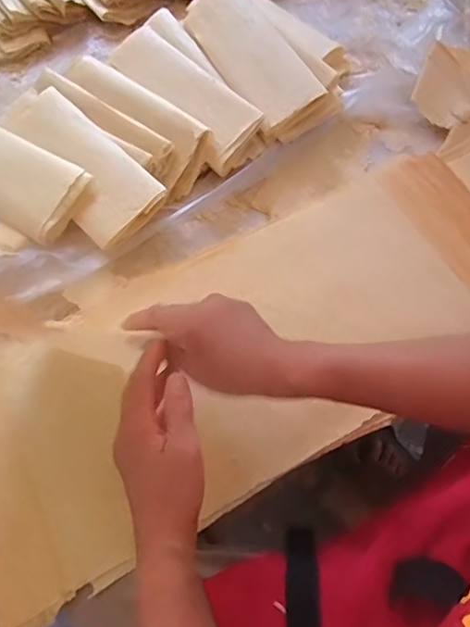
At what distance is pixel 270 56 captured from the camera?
0.70 m

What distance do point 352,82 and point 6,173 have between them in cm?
50.5

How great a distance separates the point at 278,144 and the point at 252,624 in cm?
55.1

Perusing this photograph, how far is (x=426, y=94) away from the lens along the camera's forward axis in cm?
70.8

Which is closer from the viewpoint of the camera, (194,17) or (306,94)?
(306,94)

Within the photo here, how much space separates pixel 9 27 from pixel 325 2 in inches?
20.42

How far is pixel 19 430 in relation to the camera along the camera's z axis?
1.951 ft

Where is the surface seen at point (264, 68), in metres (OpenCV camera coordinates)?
(0.041, -0.339, 0.703)

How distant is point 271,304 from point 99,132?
0.33 meters

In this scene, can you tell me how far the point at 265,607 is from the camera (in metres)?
0.49

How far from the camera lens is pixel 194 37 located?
779mm

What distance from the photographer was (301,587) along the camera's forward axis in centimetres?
50.8

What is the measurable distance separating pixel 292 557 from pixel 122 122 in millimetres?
570

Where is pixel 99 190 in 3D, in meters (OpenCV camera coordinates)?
(-0.165, -0.154, 0.654)

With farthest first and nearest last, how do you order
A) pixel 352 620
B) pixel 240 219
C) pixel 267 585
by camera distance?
pixel 240 219
pixel 267 585
pixel 352 620

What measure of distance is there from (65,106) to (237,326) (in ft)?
1.60

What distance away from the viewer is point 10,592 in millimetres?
516

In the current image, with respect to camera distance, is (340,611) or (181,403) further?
(340,611)

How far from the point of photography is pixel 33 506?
557 millimetres

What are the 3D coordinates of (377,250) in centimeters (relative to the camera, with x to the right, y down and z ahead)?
(17.5, -7.8, 62.3)

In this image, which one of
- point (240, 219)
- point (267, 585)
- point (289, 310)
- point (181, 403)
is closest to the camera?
point (181, 403)

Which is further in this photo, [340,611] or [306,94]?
[306,94]

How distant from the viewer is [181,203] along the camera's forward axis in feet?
2.29
